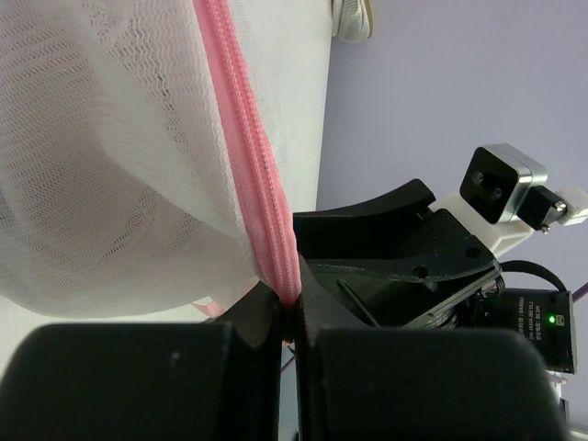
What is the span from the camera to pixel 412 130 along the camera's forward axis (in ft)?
2.320

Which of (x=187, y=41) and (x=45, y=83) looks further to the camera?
(x=45, y=83)

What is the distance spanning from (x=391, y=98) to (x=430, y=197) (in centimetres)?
52.7

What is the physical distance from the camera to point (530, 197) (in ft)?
0.723

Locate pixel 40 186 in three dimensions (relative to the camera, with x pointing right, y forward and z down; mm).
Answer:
(-106, 149, -15)

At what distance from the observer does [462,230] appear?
0.228m

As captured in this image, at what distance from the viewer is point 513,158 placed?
227 millimetres

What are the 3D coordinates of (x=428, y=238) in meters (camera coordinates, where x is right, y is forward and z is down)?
(0.088, 0.238, 0.010)

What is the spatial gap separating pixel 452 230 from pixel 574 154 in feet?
1.865

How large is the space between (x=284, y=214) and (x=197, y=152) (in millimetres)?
36

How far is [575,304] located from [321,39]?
1.681 ft

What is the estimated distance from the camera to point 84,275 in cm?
17.1

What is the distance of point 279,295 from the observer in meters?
0.108

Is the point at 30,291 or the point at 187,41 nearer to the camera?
the point at 187,41

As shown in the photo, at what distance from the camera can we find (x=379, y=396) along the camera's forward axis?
31 millimetres

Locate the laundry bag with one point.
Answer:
(102, 165)

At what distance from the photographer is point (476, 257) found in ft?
0.670

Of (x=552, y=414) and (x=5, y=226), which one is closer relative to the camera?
(x=552, y=414)
